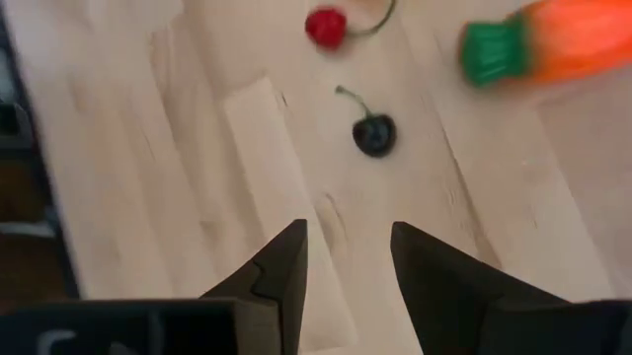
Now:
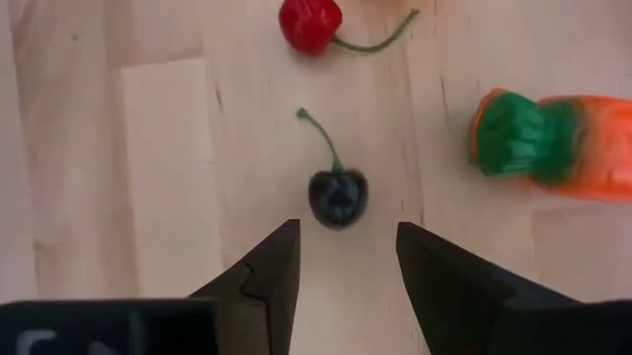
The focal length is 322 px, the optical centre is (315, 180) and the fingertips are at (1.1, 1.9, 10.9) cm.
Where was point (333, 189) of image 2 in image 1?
[368, 129]
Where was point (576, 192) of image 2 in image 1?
[546, 75]
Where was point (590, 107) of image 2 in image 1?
[536, 10]
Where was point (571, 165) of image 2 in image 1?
[529, 56]
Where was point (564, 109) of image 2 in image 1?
[519, 19]
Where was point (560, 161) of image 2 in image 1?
[522, 56]
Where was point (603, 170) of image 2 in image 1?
[555, 51]
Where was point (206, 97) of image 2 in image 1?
[276, 102]
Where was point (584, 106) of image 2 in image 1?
[531, 11]
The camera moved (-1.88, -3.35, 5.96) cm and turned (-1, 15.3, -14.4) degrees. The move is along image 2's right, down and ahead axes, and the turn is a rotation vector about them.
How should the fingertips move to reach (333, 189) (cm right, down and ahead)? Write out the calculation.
Match in image 1: (368, 129)
Lens distortion: small
Without the rotation = (368, 129) rotated by (1, -15.3, 14.4) degrees = (294, 128)
Parallax in y = 128 - 189 = -61 px
Pixels from centre = 128 - 180 = -52 px
Depth = (focal length × move down - pixels from centre × move ahead) / parallax = (322 × (-3.35) - (-52) × 5.96) / (-61) = (-1078.7 - (-309.92)) / (-61) = -768.78 / (-61) = 12.6 cm
Right of the camera = (x - centre x) × depth / focal length = (333 - 315) × 12.6 / 322 = 0.7 cm
Down from the camera = (y - centre y) × depth / focal length = (189 - 180) × 12.6 / 322 = 0.4 cm
Offset = (right, down, depth) - fingertips = (0.7, 0.4, 12.6) - (1.1, 1.9, 10.9) = (-0.4, -1.5, 1.7) cm
If I closed now, would that point be between the fingertips? no
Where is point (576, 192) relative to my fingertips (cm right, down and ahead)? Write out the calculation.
Match in image 1: (546, 75)
Lens distortion: small
Without the rotation = (546, 75) rotated by (1, -15.3, 14.4) degrees = (452, 127)
Parallax in x = 452 - 576 = -124 px
Pixels from centre = 452 - 315 = 137 px
Depth = (focal length × move right - pixels from centre × move ahead) / parallax = (322 × (-1.88) - 137 × 5.96) / (-124) = (-605.36 - 816.52) / (-124) = -1421.88 / (-124) = 11.5 cm
Right of the camera ≈ 9.5 cm
Down from the camera ≈ 0.4 cm
Offset = (right, down, depth) - fingertips = (9.5, 0.4, 11.5) - (1.1, 1.9, 10.9) = (8.4, -1.5, 0.6) cm
If I closed now, would that point be between the fingertips? no
